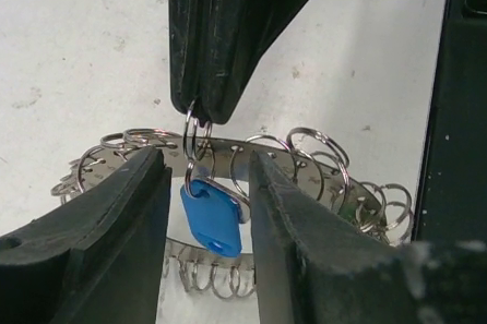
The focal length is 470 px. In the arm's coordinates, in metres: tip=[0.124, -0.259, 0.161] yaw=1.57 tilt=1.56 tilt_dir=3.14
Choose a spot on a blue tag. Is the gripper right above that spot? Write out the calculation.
Blue tag: pixel (212, 211)
Spot straight below the gripper: (207, 164)
Gap right in the image ≈ 0.000 m
Gap up in the image ≈ -0.011 m
Image right, in the arm's axes = (cos(yaw), sin(yaw)) = (cos(1.57), sin(1.57)) = (0.001, 1.000)
Image up, in the arm's axes = (-sin(yaw), cos(yaw)) = (-1.000, 0.001)
Move = gap right × image right + gap up × image up = 0.000 × (0.001, 1.000) + (-0.011) × (-1.000, 0.001) = (0.011, 0.000) m
Goal = tip + move = (0.124, -0.259) + (0.011, 0.000) = (0.135, -0.259) m
Distance to move = √(0.011² + 0.000²) = 0.011 m
Lined up (within 0.02 m)? 0.011 < 0.02, so yes
